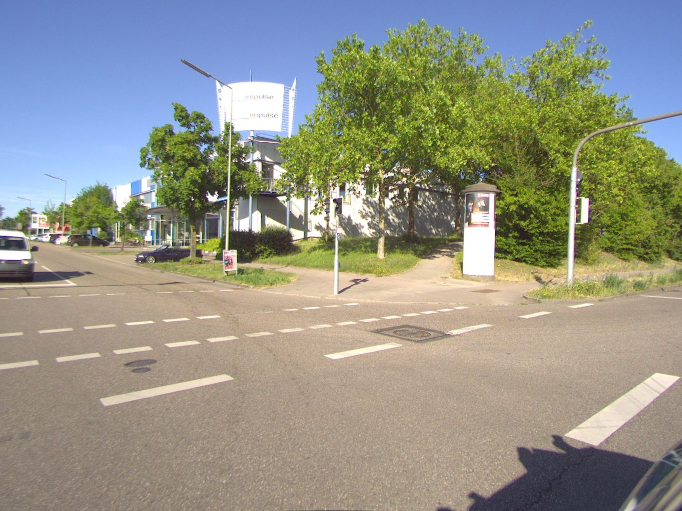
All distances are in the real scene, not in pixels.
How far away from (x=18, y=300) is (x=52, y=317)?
2.99 metres

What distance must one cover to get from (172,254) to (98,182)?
2430 inches

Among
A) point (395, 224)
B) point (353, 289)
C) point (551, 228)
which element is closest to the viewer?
point (353, 289)

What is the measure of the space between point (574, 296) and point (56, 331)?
1383cm

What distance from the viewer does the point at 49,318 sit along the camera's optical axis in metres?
8.36

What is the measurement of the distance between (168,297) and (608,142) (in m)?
28.5

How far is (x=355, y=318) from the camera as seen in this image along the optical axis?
9358 millimetres

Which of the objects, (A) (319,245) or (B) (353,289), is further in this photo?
(A) (319,245)

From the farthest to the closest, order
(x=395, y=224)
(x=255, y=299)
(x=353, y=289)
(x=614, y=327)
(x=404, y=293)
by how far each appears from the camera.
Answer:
(x=395, y=224) → (x=353, y=289) → (x=404, y=293) → (x=255, y=299) → (x=614, y=327)

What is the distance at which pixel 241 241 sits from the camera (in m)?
30.6

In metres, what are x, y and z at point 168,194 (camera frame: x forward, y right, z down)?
(25.71, -10.58, -3.59)

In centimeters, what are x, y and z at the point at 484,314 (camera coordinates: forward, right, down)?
(1031, 347, 136)

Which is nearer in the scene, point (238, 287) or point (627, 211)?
point (238, 287)

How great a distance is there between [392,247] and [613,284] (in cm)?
1584

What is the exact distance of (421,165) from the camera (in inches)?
946

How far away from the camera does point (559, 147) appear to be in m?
26.3

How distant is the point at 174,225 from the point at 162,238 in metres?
2.22

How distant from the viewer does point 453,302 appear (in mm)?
12344

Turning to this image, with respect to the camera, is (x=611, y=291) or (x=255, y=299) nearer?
(x=255, y=299)

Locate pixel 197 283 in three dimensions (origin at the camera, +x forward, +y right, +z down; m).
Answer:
(16.84, -5.73, 1.07)

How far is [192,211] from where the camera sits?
25211 millimetres

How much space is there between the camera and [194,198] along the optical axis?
23.5 metres

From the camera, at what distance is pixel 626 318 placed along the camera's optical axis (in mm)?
9761
